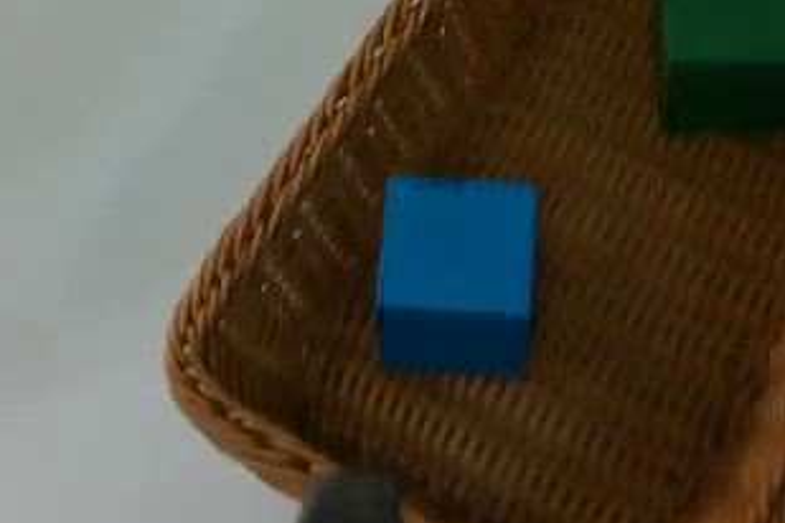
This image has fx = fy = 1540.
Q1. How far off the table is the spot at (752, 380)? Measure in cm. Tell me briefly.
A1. Measured up from the table, the spot at (752, 380) is at 1.6cm.

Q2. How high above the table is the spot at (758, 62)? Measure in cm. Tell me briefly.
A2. Relative to the table, the height of the spot at (758, 62) is 6.3cm.

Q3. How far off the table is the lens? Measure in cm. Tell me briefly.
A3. The lens's height over the table is 51.4cm.

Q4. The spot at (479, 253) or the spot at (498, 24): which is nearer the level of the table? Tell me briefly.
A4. Of the spot at (479, 253) and the spot at (498, 24), the spot at (498, 24) is lower.

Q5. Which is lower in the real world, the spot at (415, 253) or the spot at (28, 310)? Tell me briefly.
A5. Of the spot at (415, 253) and the spot at (28, 310), the spot at (28, 310) is lower.

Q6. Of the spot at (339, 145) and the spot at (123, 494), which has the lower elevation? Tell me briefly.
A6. Of the spot at (339, 145) and the spot at (123, 494), the spot at (123, 494) is lower.

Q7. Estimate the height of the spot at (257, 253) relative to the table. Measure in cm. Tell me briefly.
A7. The spot at (257, 253) is 6.2cm above the table.

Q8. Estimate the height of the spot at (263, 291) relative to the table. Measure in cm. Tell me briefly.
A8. The spot at (263, 291) is 4.5cm above the table.

